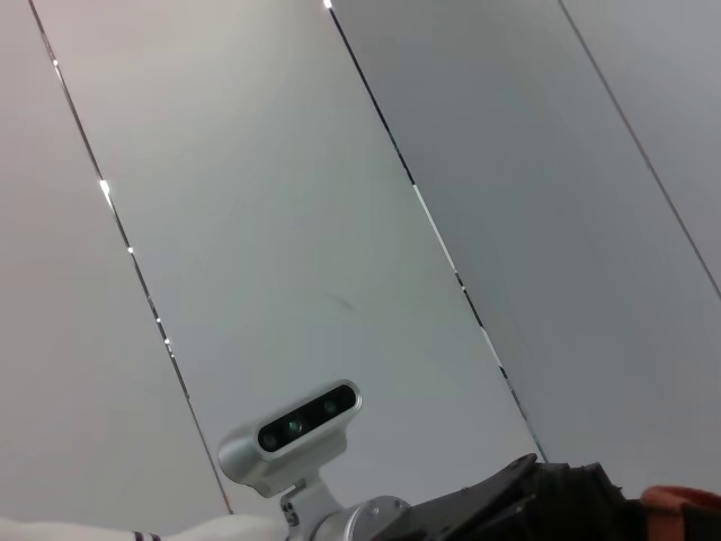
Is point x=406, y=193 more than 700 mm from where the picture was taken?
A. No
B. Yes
B
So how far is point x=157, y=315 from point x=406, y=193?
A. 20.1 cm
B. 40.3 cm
B
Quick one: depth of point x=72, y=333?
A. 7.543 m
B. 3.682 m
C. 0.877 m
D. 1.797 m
C
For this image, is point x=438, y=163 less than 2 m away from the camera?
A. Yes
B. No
A
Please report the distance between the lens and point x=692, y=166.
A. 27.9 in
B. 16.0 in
A
